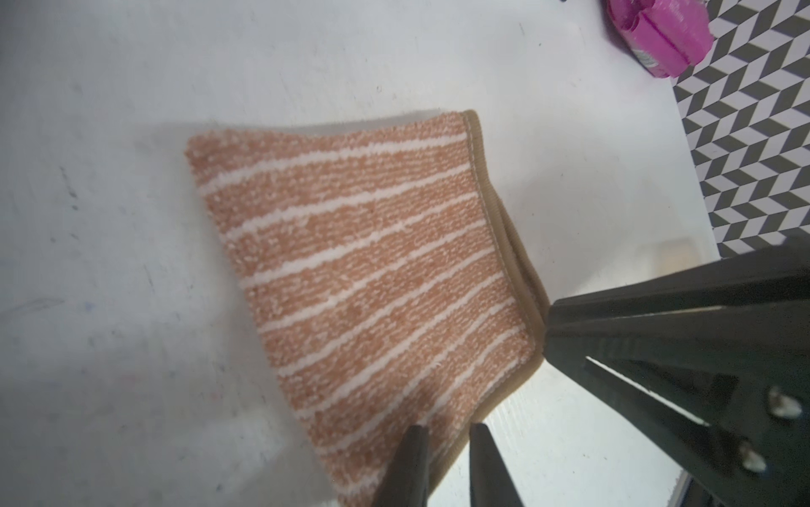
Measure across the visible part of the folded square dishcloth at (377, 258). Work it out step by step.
Physical span ≈ 13.6 cm
Opposite edges: (330, 135), (455, 457)
Apparent span = √((455 - 330)² + (457 - 135)²) = 345 px
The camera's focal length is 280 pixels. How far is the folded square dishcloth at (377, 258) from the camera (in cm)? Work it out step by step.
Depth = focal length × physical span / apparent span = 280 × 13.6 / 345 = 11.0 cm
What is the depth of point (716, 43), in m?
0.404
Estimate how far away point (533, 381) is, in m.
0.170
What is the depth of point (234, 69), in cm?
11.3
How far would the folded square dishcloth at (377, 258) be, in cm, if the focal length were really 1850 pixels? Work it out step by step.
Depth = focal length × physical span / apparent span = 1850 × 13.6 / 345 = 72.9 cm
